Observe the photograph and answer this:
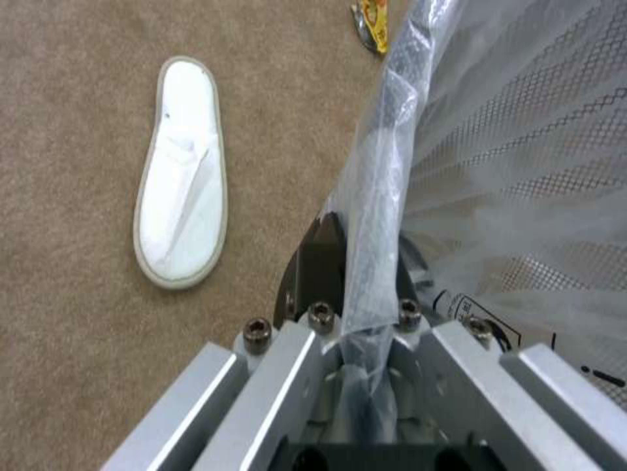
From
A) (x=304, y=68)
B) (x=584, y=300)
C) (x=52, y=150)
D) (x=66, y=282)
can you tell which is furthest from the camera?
(x=304, y=68)

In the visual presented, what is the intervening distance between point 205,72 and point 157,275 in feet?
0.81

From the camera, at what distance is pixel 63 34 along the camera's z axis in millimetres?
436

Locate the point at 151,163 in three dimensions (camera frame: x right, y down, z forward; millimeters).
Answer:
(-209, -73, 408)

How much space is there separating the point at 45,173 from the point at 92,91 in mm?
106

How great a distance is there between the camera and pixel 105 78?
43.8 centimetres

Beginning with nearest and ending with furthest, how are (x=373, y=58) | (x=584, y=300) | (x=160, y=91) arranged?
(x=584, y=300) → (x=160, y=91) → (x=373, y=58)

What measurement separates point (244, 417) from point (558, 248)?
0.719 feet

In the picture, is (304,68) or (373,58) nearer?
(304,68)

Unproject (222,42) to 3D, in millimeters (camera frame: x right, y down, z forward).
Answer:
(-150, -242, 520)

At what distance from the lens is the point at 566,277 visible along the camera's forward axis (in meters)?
0.20

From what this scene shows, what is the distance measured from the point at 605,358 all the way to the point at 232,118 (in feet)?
1.51

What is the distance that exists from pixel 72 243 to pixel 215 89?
9.59 inches

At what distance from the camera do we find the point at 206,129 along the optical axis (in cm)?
44.5

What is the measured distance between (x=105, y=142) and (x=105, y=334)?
18.9cm

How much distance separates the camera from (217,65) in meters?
0.50

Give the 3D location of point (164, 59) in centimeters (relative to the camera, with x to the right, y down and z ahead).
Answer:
(-22.5, -20.3, 47.6)

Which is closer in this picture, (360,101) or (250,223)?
(250,223)

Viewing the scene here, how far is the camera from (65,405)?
12.60 inches

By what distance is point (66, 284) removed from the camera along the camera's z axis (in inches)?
13.81

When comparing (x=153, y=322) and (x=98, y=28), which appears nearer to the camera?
(x=153, y=322)

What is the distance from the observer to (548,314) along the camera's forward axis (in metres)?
0.21

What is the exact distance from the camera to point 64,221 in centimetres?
36.9
